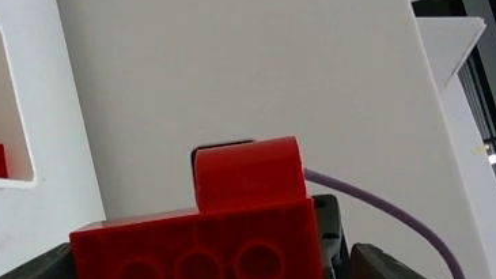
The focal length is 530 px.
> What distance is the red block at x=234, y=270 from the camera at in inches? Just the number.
5.2
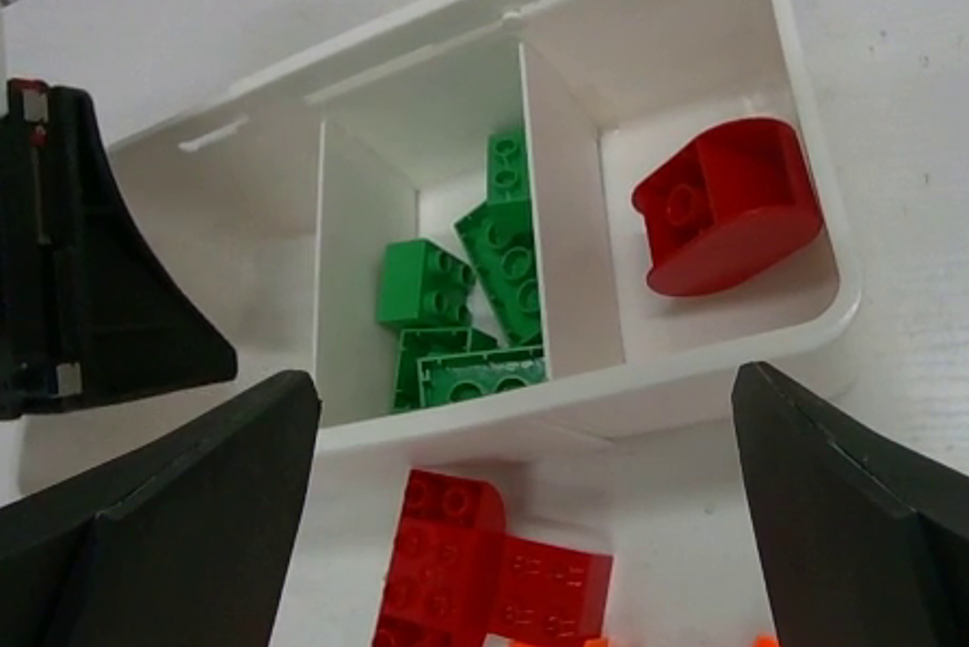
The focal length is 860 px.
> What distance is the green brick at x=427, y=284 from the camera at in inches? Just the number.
12.4
